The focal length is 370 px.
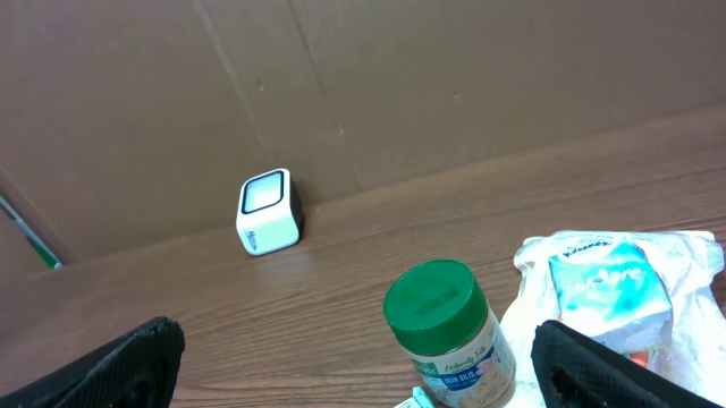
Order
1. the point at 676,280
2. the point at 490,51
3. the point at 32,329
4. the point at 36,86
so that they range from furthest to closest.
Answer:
1. the point at 36,86
2. the point at 32,329
3. the point at 490,51
4. the point at 676,280

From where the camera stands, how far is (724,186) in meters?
0.356

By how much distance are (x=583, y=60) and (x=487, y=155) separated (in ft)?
0.586

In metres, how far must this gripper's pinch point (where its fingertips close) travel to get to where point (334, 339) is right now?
0.284

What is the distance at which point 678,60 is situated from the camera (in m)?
0.471

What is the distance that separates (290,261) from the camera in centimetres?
52.5

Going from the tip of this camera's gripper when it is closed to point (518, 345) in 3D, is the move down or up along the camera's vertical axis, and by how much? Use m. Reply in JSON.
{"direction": "down", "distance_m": 0.074}

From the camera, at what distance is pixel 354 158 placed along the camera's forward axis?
627 millimetres

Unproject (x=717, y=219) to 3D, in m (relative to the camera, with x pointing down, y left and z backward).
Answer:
(0.015, -0.317, -0.324)

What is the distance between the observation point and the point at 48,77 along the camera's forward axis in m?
0.670

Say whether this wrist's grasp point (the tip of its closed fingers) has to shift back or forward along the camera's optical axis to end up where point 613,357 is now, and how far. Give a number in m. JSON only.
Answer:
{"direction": "back", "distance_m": 0.025}

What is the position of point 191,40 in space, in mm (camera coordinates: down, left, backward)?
(-257, 267, -578)

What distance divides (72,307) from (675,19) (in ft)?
3.315

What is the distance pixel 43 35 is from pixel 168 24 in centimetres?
25.0

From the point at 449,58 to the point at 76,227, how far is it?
912 millimetres

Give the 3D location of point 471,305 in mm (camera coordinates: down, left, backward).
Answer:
(62, -68, -222)

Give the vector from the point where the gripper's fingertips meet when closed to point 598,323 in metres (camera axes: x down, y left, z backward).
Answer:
(0.032, -0.131, -0.105)

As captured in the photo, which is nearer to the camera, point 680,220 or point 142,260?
point 680,220

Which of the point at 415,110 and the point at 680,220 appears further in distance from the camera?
the point at 415,110

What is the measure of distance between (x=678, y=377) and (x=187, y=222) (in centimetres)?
79.5

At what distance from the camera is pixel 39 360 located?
520 millimetres

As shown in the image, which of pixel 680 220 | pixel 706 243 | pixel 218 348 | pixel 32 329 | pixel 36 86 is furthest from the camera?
pixel 36 86

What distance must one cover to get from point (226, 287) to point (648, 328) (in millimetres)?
479

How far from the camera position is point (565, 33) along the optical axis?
1.574 feet

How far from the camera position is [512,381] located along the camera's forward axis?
257mm

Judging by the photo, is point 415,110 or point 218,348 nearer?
point 218,348

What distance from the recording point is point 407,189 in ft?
1.952
